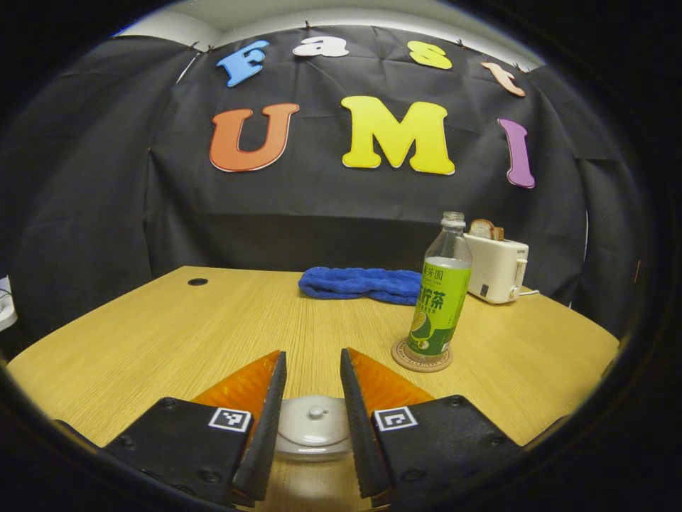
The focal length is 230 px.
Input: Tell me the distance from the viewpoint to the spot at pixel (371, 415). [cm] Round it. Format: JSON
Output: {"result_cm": 7}
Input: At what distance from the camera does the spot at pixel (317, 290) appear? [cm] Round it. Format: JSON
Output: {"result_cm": 47}
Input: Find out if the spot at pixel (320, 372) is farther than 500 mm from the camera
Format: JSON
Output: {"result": false}
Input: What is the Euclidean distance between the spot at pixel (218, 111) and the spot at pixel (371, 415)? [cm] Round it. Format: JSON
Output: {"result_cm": 95}
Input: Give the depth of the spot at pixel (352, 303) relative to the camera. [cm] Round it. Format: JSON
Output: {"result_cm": 45}
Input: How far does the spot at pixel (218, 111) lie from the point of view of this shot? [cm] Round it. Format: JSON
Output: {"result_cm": 57}
